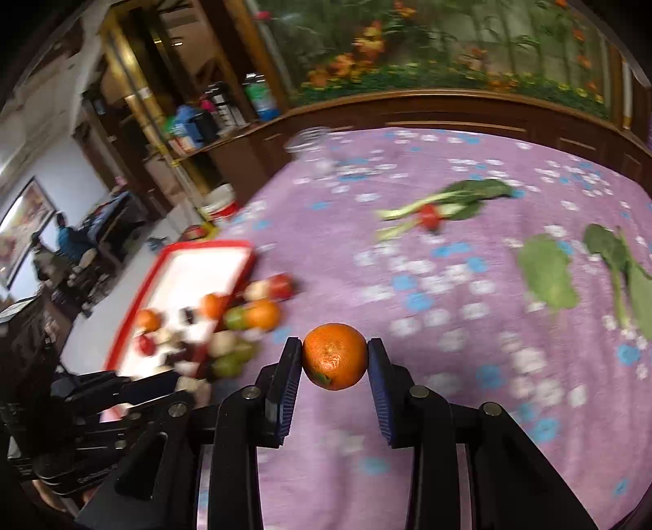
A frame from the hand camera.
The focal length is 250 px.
From where this photo was taken, how far away is the spot at pixel (332, 494) (cm)? Format: JSON

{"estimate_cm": 14.3}

From where this photo was taken, how far away is the spot at pixel (243, 103) (cm)? Format: JSON

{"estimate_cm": 115.9}

From where this photo was taken, how far away is the spot at pixel (472, 418) (cm)? Format: JSON

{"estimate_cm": 6.6}

From where this photo was taken, how far away is the spot at pixel (318, 232) (cm)? Format: JSON

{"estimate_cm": 34.1}

From where this photo was taken, how far away is the spot at pixel (153, 202) (cm)? Format: JSON

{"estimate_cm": 279.8}

From where this photo was taken, how far away is the spot at pixel (272, 478) (cm)? Format: JSON

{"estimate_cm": 16.1}

